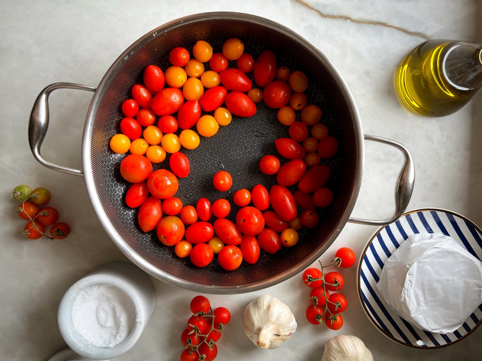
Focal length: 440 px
**please estimate depth for the pan handle located at x=43, y=124
(in millimeters) No need to be exact.**
460

**Give me the range from the camera to the point at x=82, y=16. (in millimeters) No need to be exact.**
558

**How far would I have to move to get from the garlic bulb located at x=268, y=322 to the cherry tomato located at x=265, y=68 in a straight line (millimeters)? No need to be exact.**
296

**What's the range from the camera to the garlic bulb located at x=268, y=322 (millimeters)? No need to be exact.**
515

